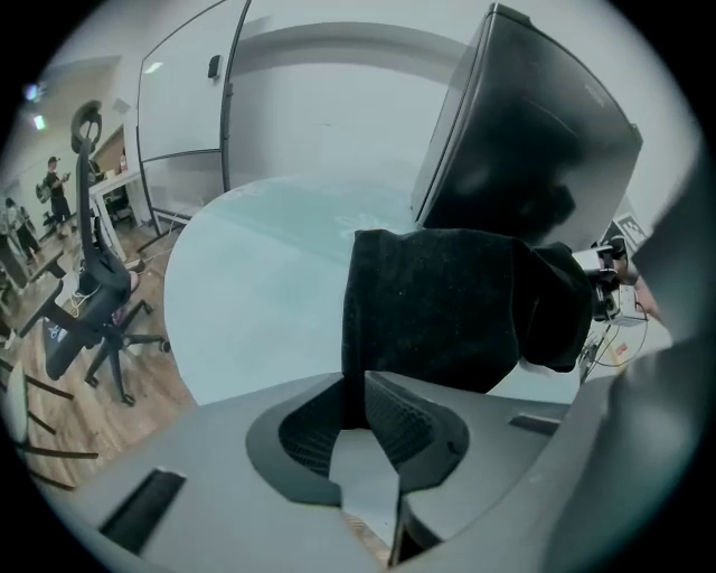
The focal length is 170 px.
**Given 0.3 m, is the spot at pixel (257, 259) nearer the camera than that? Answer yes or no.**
yes

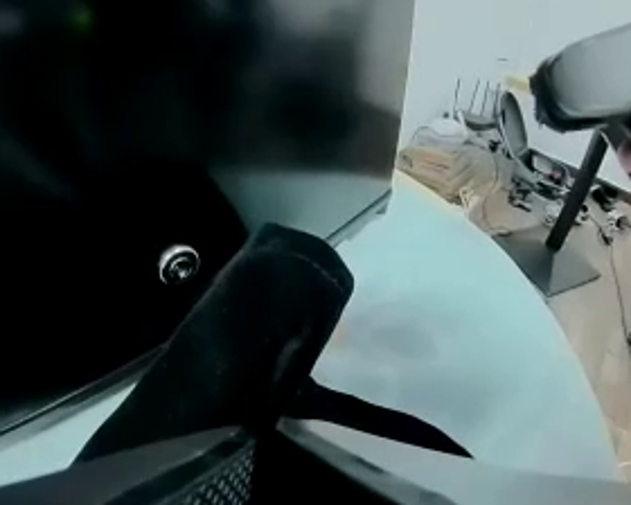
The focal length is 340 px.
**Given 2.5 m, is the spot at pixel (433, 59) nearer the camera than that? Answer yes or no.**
yes

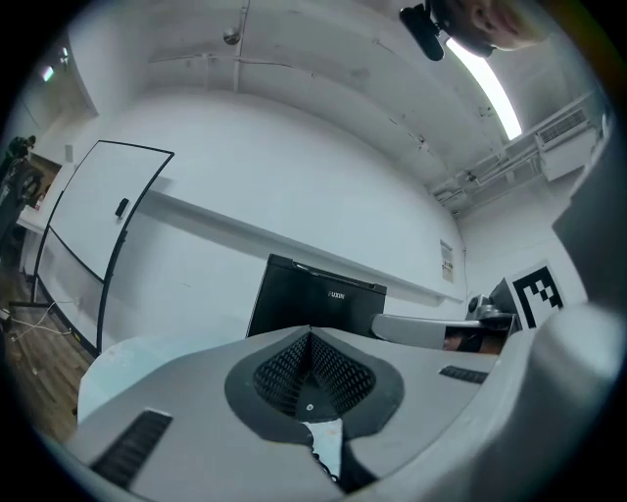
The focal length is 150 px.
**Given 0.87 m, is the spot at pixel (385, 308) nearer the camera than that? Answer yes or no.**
no

